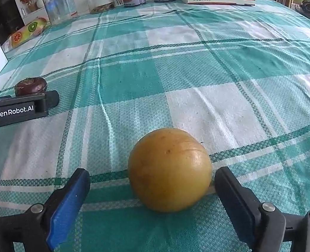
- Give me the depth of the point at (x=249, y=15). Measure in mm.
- 320 mm
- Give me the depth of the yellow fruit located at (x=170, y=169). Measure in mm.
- 85 mm
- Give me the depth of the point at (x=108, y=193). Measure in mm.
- 118 mm
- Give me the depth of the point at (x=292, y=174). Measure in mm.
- 108 mm
